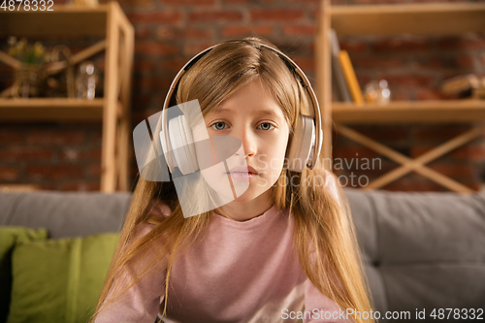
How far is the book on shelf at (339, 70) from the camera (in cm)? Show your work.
Endpoints: (330, 29), (347, 102)
Actual span ≈ 28.6 cm
Span in the image = √((347 − 330)² + (102 − 29)²) = 75 px
Focal length ≈ 360 px
Distance = focal length × actual span / span in the image = 360 × 28.6 / 75 = 137.3 cm
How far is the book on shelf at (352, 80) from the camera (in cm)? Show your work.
Endpoints: (340, 50), (360, 104)
Actual span ≈ 22.2 cm
Span in the image = √((360 − 340)² + (104 − 50)²) = 58 px
Distance = focal length × actual span / span in the image = 360 × 22.2 / 58 = 137.8 cm
